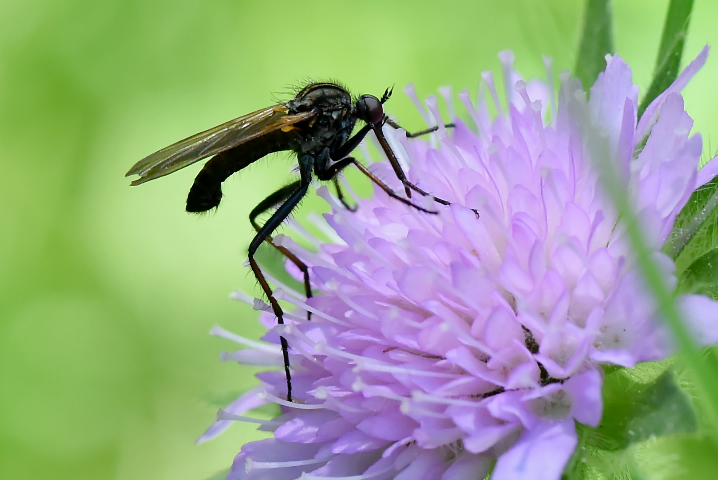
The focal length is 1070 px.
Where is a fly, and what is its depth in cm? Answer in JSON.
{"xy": [283, 131], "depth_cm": 4.9}
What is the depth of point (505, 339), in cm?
3.8
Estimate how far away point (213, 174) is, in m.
0.050
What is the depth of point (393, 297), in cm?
4.2
